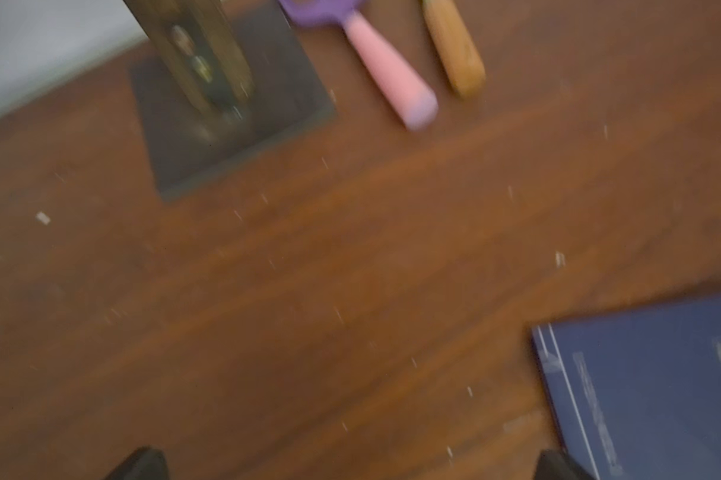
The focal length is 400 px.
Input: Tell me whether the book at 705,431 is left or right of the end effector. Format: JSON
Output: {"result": "right"}
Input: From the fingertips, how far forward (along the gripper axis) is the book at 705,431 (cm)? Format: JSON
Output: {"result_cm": 6.1}
